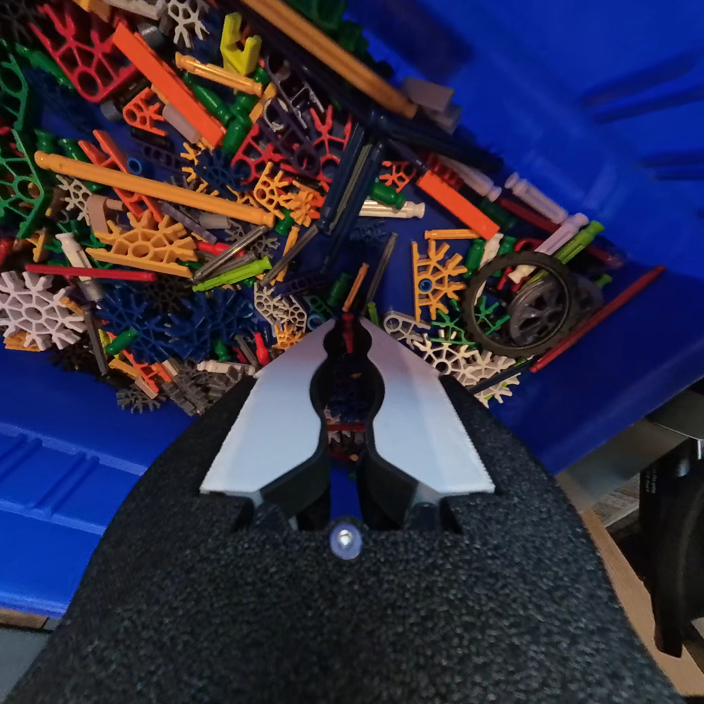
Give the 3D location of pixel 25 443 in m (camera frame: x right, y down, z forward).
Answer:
(-0.140, 0.039, 0.127)

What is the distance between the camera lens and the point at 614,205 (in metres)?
0.097

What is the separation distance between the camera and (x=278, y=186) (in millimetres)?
112

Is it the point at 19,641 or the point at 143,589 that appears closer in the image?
the point at 143,589

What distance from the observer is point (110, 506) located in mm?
125

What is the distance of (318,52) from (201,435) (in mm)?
116

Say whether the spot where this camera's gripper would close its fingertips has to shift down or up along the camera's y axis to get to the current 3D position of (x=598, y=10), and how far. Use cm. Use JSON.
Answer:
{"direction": "up", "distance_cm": 4.2}

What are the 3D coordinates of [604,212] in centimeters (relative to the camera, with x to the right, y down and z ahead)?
(8.9, -4.9, 10.4)

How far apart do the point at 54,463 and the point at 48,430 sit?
0.66 inches

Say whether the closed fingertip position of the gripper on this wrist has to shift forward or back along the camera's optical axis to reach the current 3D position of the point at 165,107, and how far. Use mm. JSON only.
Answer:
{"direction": "back", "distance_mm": 50}

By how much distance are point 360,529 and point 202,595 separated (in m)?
0.026

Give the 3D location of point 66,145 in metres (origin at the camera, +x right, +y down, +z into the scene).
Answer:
(-0.106, -0.077, 0.110)

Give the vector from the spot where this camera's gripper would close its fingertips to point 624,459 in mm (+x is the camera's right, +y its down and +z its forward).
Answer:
(188, 90, 53)

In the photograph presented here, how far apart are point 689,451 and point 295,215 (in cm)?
28.5

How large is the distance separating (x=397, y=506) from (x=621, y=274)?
14.2 centimetres

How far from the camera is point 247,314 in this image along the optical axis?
14.4 cm

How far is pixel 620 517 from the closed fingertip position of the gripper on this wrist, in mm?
2216

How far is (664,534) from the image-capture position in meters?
0.114

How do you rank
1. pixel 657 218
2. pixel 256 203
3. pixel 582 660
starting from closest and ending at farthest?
pixel 582 660 < pixel 657 218 < pixel 256 203

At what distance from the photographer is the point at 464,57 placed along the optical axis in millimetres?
74

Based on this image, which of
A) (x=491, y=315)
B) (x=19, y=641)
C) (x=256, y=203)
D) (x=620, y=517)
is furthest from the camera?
(x=620, y=517)

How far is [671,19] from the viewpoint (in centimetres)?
4.5

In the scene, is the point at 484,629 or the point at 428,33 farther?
the point at 428,33

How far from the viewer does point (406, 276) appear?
5.45 inches

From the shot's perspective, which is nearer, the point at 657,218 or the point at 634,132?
the point at 634,132

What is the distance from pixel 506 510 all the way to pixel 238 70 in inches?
5.68

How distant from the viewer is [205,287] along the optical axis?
13.1 centimetres
